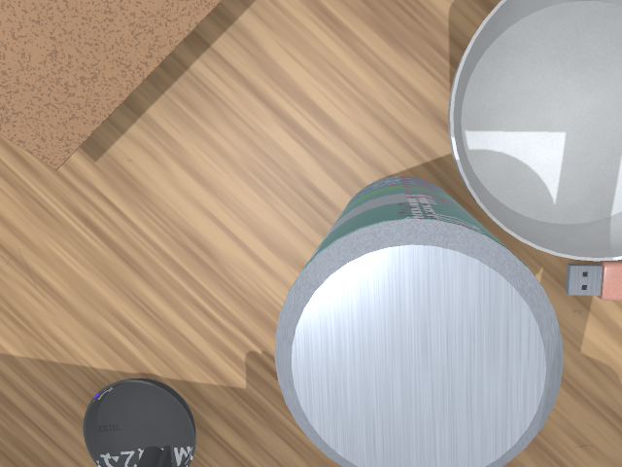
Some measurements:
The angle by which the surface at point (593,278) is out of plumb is 90°.
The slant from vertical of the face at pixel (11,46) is 53°.
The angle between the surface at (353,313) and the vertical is 90°.
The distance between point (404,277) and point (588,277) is 15.1 cm.
